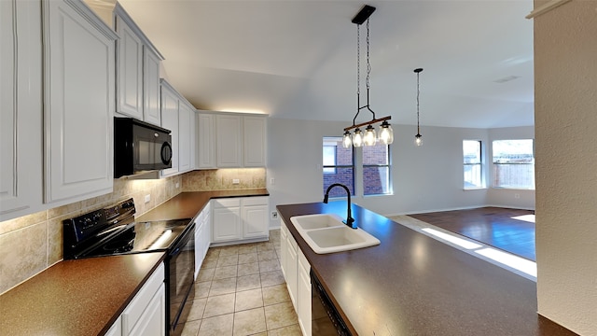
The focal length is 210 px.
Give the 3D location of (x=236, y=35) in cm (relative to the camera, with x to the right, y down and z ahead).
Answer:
(-66, -141, 219)

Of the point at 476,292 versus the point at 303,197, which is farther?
the point at 303,197

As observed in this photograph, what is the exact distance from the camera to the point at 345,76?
132 inches

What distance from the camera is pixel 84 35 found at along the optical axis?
3.57ft

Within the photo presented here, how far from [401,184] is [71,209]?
594 centimetres

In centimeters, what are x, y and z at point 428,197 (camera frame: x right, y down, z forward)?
(363, 82, 579)

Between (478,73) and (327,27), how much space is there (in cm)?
310

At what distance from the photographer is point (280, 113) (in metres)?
4.29

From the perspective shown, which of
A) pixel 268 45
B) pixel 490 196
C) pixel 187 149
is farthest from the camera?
pixel 490 196

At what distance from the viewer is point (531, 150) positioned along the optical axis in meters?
5.96

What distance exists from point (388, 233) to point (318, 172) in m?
3.14

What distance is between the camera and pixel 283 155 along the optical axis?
177 inches

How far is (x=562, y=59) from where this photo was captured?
2.29ft

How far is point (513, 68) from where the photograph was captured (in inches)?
134

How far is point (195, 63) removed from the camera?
2.78 metres

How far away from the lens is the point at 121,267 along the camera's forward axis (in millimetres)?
1198

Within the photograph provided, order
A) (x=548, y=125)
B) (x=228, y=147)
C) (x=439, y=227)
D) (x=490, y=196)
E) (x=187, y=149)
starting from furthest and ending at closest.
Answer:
(x=490, y=196), (x=439, y=227), (x=228, y=147), (x=187, y=149), (x=548, y=125)

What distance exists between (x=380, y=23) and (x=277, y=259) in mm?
3206

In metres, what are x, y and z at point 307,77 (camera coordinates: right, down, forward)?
(0.14, -1.44, 3.28)

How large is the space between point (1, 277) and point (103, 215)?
0.66m

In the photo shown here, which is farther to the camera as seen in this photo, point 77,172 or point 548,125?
point 77,172

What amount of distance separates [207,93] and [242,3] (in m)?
2.01

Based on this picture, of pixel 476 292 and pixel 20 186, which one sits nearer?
pixel 20 186
